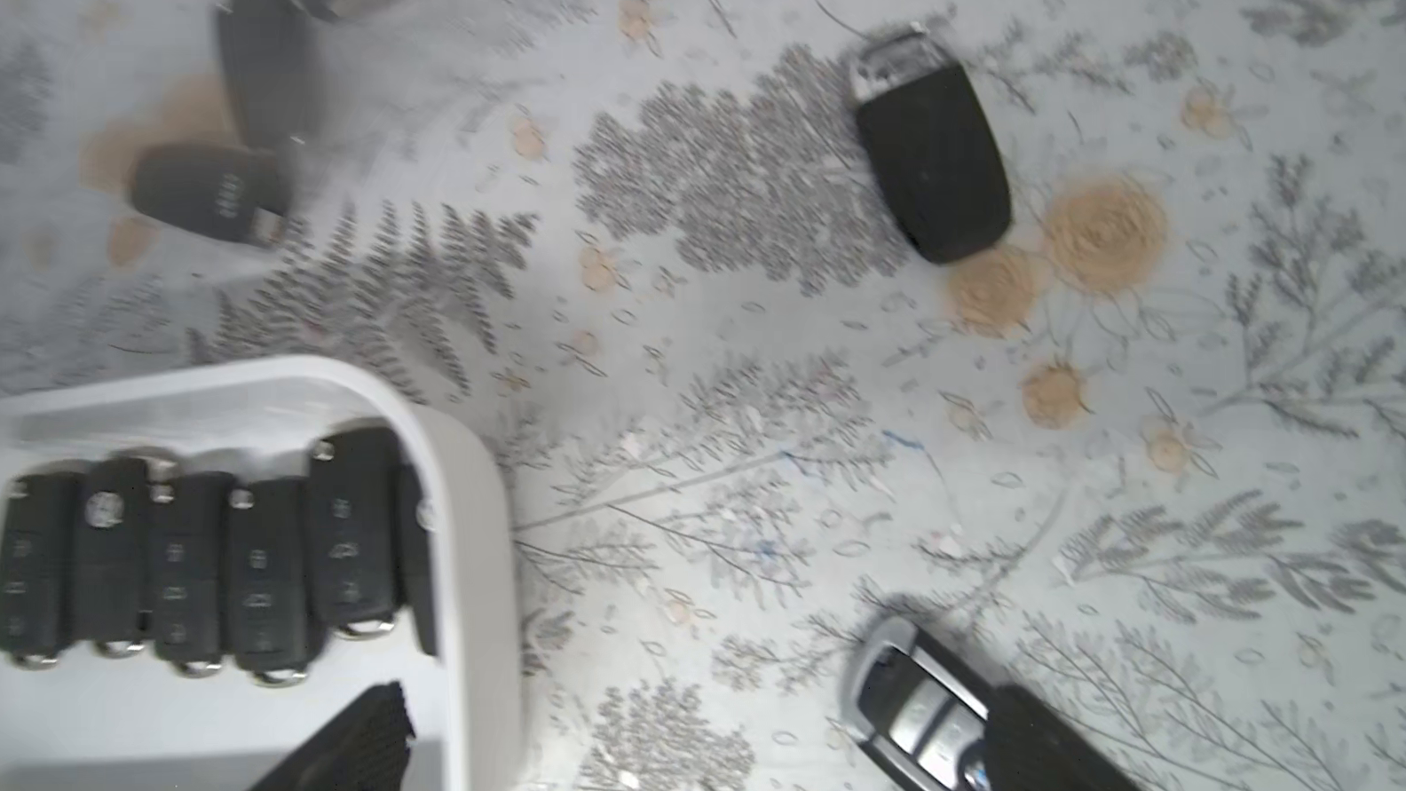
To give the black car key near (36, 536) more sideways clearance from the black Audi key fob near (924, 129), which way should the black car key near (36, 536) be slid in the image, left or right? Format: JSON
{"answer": "left"}
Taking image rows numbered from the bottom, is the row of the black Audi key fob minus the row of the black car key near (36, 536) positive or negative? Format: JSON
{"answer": "positive"}
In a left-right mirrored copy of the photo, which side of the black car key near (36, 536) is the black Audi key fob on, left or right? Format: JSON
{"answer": "left"}
